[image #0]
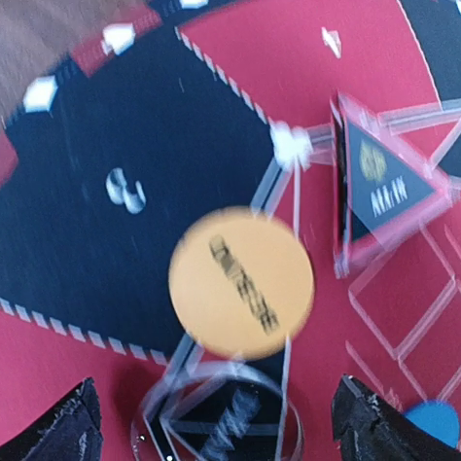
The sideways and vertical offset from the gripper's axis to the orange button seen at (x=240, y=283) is 0 in to the right and 1 in up.
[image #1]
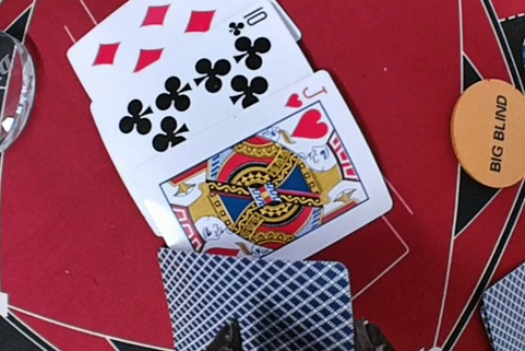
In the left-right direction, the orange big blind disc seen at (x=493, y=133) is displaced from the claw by 3 in to the right.
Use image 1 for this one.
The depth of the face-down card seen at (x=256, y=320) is 4 in.
